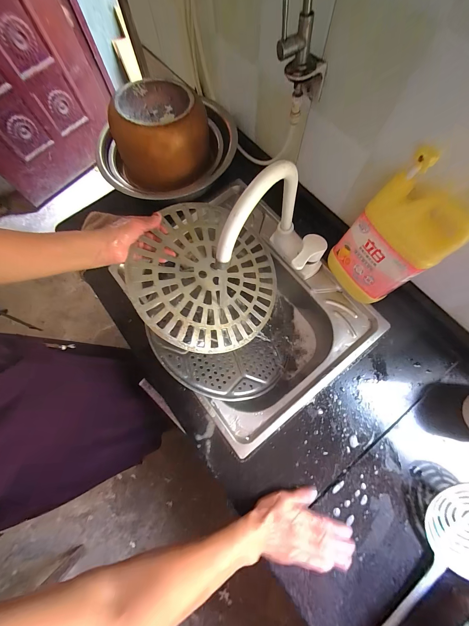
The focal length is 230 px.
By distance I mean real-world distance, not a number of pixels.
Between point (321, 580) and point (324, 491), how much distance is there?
12.8 centimetres

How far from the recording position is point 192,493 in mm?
1048

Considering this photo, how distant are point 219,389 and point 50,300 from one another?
127.5 cm

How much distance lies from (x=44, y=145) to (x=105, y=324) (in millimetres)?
938

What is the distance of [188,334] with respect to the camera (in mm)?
432

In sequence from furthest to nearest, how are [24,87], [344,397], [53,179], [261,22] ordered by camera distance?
[53,179]
[24,87]
[344,397]
[261,22]

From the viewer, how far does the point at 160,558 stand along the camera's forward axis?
29.3 centimetres

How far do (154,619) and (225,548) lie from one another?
0.110 meters

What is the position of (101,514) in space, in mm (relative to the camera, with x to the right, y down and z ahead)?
(-583, 881, 1026)

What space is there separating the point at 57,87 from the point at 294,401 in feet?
5.409

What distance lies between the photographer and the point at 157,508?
1034 mm

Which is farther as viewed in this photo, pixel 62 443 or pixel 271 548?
pixel 62 443

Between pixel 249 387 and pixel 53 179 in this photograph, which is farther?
pixel 53 179

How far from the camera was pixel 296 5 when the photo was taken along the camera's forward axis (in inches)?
17.25

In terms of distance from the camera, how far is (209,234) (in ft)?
1.588

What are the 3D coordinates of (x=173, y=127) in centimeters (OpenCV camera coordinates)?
(-11.8, -35.7, 45.1)

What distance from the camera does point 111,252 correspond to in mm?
388

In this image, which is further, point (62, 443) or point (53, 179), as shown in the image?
point (53, 179)

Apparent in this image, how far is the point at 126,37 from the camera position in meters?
1.075

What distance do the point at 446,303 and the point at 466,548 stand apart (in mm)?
412

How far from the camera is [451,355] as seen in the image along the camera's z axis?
50.7 cm

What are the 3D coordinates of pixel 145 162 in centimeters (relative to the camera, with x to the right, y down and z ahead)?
(-20.0, -33.7, 52.4)

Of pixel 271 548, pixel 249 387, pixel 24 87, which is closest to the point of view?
pixel 271 548
